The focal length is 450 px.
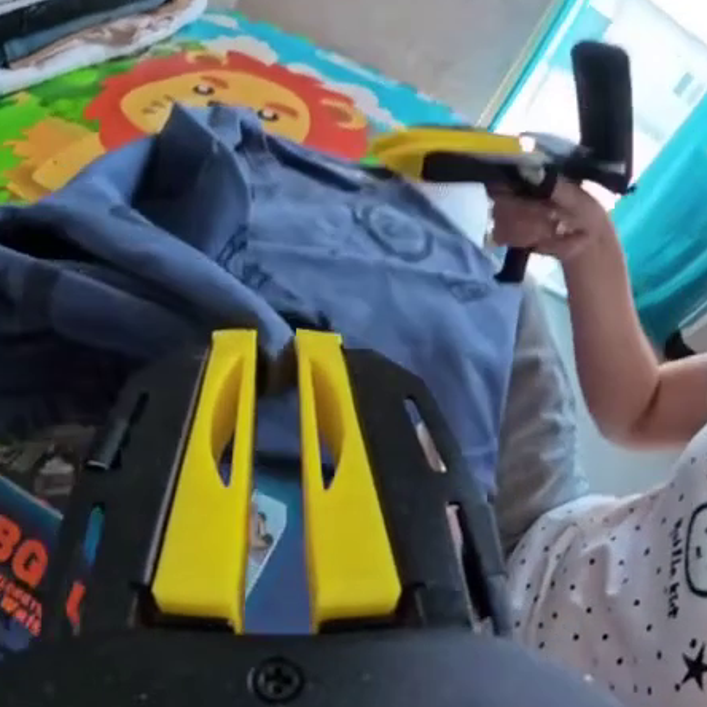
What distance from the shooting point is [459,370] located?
0.464 meters

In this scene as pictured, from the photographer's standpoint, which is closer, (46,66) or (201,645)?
(201,645)

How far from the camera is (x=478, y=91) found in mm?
1722

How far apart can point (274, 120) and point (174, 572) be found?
728mm

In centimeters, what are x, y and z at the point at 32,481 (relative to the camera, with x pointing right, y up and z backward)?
(-21.5, -9.2, -24.8)

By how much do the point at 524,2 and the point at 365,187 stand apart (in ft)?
5.190

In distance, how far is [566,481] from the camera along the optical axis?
676mm

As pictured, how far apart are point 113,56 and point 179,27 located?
0.641 ft

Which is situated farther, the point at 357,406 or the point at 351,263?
the point at 351,263

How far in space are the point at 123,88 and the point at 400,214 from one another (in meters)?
0.495

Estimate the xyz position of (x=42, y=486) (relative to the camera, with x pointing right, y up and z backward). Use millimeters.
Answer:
(-208, -94, -250)

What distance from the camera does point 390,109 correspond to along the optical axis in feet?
2.702

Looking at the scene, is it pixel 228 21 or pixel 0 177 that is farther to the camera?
pixel 228 21

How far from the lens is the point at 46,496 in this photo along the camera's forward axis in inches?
9.78

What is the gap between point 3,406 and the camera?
0.258m

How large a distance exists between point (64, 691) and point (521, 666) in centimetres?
6.0

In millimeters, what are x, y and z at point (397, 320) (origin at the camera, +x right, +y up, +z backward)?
(46, 34, -471)

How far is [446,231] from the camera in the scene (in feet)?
1.955

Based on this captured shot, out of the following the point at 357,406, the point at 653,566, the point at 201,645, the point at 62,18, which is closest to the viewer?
the point at 201,645

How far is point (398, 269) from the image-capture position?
0.510 metres

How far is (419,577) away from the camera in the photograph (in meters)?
0.067

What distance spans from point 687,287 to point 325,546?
2739 mm

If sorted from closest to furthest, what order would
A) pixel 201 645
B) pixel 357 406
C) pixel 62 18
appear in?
1. pixel 201 645
2. pixel 357 406
3. pixel 62 18
